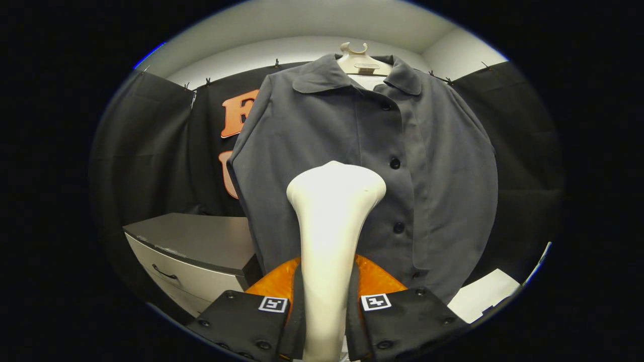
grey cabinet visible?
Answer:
yes
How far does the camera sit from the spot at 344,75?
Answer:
197 millimeters
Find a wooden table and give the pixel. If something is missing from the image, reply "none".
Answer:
none
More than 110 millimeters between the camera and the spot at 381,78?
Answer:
yes
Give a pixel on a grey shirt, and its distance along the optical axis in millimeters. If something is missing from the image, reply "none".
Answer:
373,166, 199 millimeters
